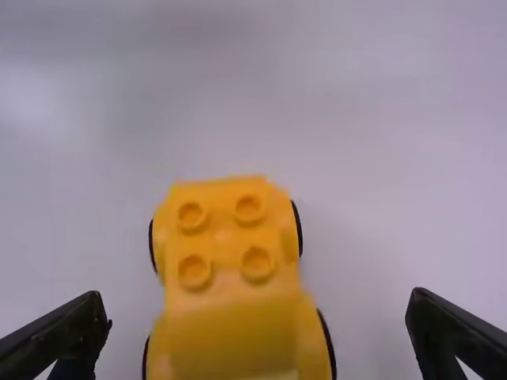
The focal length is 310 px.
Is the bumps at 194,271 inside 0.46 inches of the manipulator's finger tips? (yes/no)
No
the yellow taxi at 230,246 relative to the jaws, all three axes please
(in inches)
Go 0.3 inches to the left, 0.9 inches up and 0.0 inches forward.
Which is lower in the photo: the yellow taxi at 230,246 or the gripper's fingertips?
The gripper's fingertips are lower in the photo.
